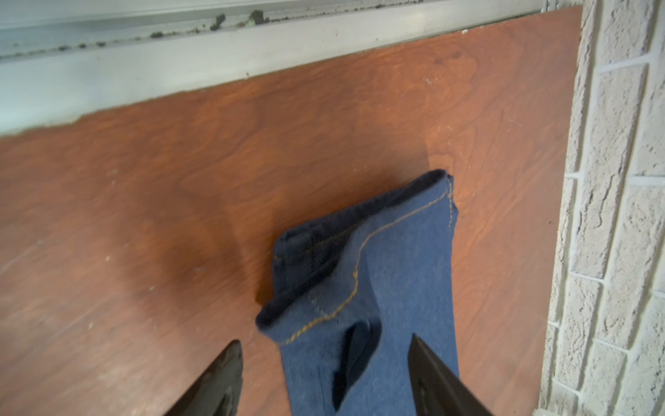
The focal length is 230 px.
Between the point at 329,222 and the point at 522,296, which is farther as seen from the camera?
the point at 522,296

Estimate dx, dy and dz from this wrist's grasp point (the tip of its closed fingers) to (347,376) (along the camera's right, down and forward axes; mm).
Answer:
(15, 52, 66)

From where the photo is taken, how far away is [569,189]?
387 millimetres

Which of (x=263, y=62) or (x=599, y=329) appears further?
(x=599, y=329)

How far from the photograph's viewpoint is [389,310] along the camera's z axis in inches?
6.74

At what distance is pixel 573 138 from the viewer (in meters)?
0.359

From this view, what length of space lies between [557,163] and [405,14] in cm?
35.0

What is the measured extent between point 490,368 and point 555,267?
253mm

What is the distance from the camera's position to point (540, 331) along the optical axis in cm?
47.8

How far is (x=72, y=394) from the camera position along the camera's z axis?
89 mm

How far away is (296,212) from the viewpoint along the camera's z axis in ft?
0.424

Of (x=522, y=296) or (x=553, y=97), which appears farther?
(x=522, y=296)

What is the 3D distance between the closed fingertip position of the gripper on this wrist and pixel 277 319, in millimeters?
33

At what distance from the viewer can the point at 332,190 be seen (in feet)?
0.459

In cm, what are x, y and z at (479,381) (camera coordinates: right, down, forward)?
(21.9, 22.1, 33.2)

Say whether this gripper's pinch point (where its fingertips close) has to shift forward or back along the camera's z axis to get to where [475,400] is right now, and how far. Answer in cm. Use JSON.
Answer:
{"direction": "back", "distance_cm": 3.1}

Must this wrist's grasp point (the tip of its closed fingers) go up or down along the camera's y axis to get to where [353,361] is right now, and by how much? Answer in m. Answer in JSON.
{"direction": "down", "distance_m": 0.042}

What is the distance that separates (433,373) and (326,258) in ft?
0.248

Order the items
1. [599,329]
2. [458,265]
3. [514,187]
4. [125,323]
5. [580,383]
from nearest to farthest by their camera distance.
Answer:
1. [125,323]
2. [458,265]
3. [514,187]
4. [599,329]
5. [580,383]

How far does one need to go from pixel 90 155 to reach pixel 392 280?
0.169 m

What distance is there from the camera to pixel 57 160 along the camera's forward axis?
78 millimetres

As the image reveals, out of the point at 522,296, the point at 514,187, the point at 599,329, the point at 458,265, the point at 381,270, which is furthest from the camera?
the point at 599,329

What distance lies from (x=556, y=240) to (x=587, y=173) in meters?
0.119

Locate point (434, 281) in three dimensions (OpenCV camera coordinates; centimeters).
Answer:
(9.3, 5.3, 20.2)

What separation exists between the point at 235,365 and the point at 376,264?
99 millimetres

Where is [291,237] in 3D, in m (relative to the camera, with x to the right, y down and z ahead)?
(-0.020, 0.011, 0.127)

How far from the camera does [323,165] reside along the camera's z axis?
0.134 meters
